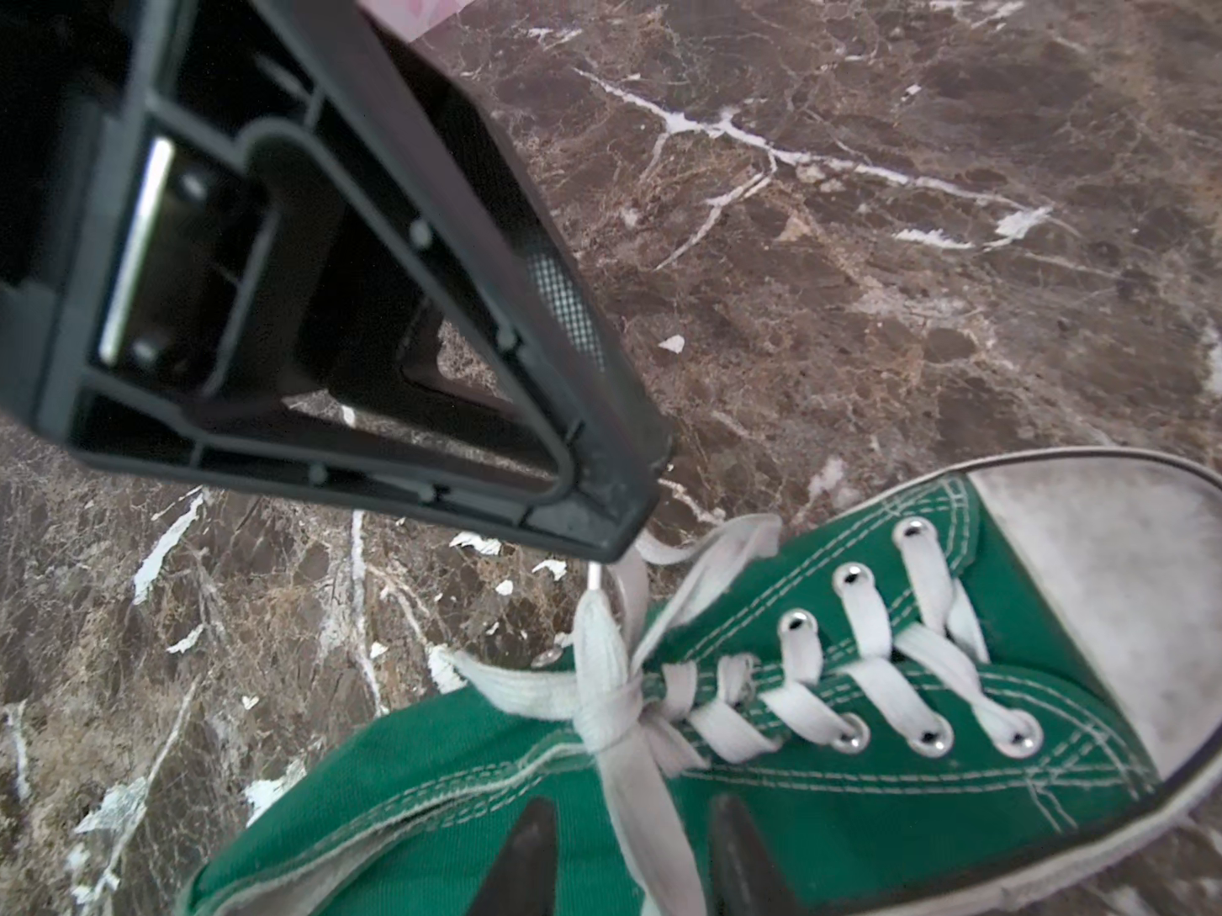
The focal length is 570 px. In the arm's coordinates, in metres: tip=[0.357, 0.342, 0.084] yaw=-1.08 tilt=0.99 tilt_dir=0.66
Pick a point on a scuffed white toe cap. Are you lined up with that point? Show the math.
Scuffed white toe cap: at (1157, 562)
Going straight down, the gripper lands at: (644, 830)
Offset right in the image ≈ 0.113 m
Offset up in the image ≈ 0.047 m
Image right, in the arm's axes = (cos(yaw), sin(yaw)) = (cos(-1.08), sin(-1.08)) = (0.471, -0.882)
Image up, in the arm's axes = (-sin(yaw), cos(yaw)) = (0.882, 0.471)
Move = offset right × image right + offset up × image up = 0.113 × (0.471, -0.882) + 0.047 × (0.882, 0.471) = (0.095, -0.078) m
Goal = tip + move = (0.357, 0.342) + (0.095, -0.078) = (0.452, 0.264) m
Distance to move = √(0.095² + (-0.078)²) = 0.123 m
Lined up (within 0.02 m)? 0.123 ≥ 0.02, so no
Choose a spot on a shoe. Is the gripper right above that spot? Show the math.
Shoe: at (966, 685)
Going straight down, the gripper lands at: (644, 830)
Offset right in the image ≈ 0.068 m
Offset up in the image ≈ 0.025 m
Image right, in the arm's axes = (cos(yaw), sin(yaw)) = (cos(-1.08), sin(-1.08)) = (0.471, -0.882)
Image up, in the arm's axes = (-sin(yaw), cos(yaw)) = (0.882, 0.471)
Move = offset right × image right + offset up × image up = 0.068 × (0.471, -0.882) + 0.025 × (0.882, 0.471) = (0.054, -0.048) m
Goal = tip + move = (0.357, 0.342) + (0.054, -0.048) = (0.411, 0.294) m
Distance to move = √(0.054² + (-0.048)²) = 0.072 m
Lined up (within 0.02 m)? 0.072 ≥ 0.02, so no
